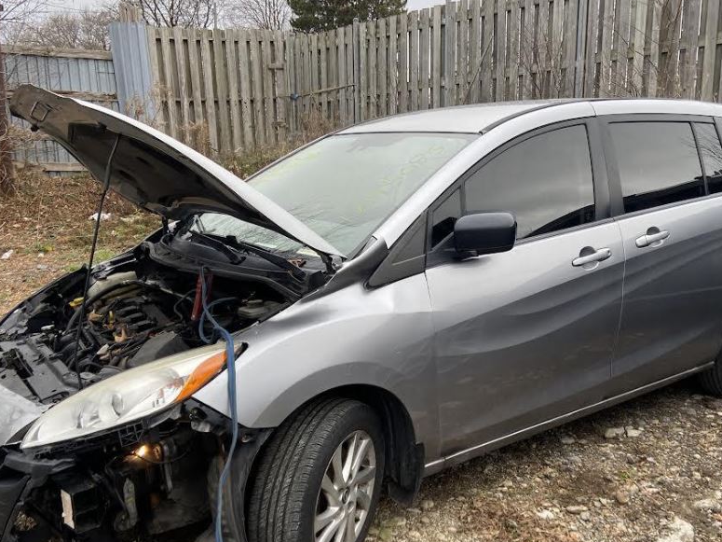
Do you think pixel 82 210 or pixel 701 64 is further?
pixel 82 210

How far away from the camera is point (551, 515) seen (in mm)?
2980

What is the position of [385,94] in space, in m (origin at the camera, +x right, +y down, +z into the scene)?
(0.38, -2.76, 10.62)

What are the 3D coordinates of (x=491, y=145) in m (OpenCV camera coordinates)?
(0.58, -0.55, 2.98)

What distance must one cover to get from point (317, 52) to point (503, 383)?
32.5ft

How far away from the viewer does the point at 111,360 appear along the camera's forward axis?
266cm

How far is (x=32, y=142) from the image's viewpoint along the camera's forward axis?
931cm

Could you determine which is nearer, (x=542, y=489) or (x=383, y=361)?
(x=383, y=361)

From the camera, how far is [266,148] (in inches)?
451

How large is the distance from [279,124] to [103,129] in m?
9.74

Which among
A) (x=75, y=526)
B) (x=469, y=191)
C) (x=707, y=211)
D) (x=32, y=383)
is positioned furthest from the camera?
(x=707, y=211)

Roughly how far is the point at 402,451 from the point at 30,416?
135 cm

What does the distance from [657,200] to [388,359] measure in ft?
6.15

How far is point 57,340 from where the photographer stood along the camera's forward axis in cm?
292

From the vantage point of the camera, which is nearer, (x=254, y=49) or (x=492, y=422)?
(x=492, y=422)

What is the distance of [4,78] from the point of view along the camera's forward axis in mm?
8705

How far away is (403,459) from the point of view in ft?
8.91

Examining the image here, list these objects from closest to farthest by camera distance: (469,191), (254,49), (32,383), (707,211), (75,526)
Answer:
(75,526) < (32,383) < (469,191) < (707,211) < (254,49)

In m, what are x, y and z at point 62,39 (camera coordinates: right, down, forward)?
(-12.42, -9.63, 28.56)

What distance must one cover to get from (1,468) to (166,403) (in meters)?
0.56

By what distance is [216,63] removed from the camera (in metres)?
11.3

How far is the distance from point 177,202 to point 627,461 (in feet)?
8.43

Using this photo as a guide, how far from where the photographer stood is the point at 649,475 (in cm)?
333
